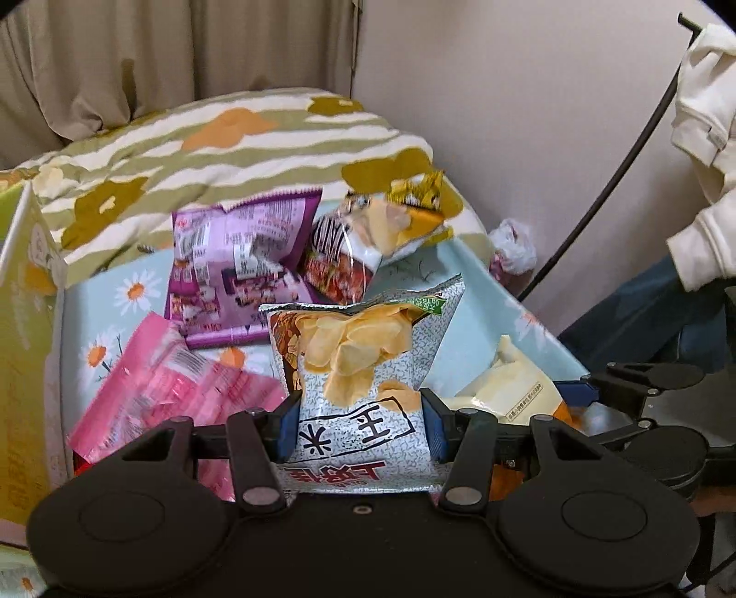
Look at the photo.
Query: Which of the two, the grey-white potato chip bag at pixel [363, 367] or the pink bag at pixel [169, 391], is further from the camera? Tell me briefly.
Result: That would be the pink bag.
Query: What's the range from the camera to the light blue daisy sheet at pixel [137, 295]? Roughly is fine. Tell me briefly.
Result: 27 cm from the camera.
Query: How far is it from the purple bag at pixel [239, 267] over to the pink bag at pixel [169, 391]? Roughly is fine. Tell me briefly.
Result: The distance is about 10 cm.
